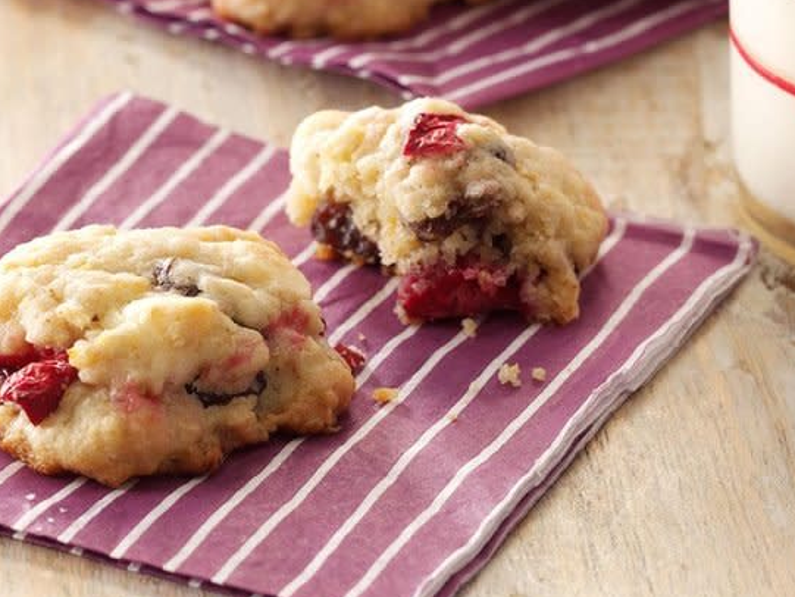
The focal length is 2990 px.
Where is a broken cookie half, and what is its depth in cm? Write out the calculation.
Location: (448, 208)
Edges: (290, 152), (592, 261)
Apparent span = √((592 − 290)² + (261 − 152)²) = 321 px
True span ≈ 5.1 cm
Depth = focal length × true span ÷ apparent span = 2990 × 5.1 ÷ 321 = 47.5 cm
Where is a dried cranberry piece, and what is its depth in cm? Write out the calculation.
Location: (457, 291)
Edges: (400, 294), (517, 287)
Apparent span = √((517 − 400)² + (294 − 287)²) = 117 px
True span ≈ 1.9 cm
Depth = focal length × true span ÷ apparent span = 2990 × 1.9 ÷ 117 = 48.6 cm
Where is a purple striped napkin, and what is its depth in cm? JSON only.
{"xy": [412, 65], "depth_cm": 55.5}
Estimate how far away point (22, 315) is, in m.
0.453
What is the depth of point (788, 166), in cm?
48.9
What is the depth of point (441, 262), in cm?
47.8
